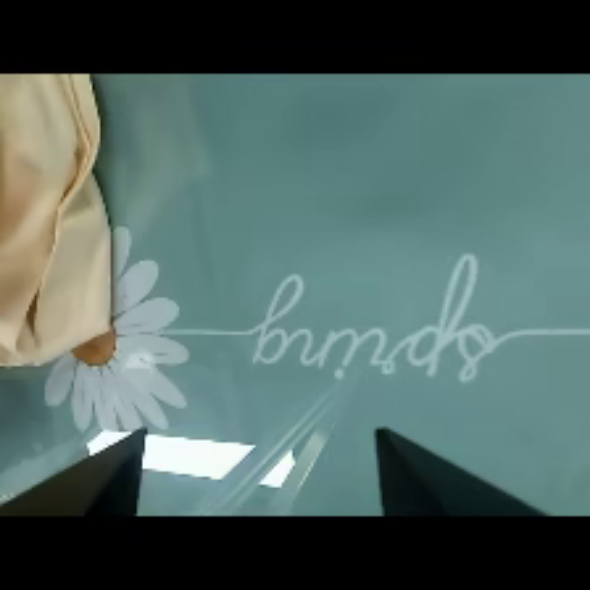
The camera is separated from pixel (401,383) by 24.1cm.
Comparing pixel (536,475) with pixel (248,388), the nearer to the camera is pixel (536,475).
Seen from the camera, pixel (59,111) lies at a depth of 27.4cm.
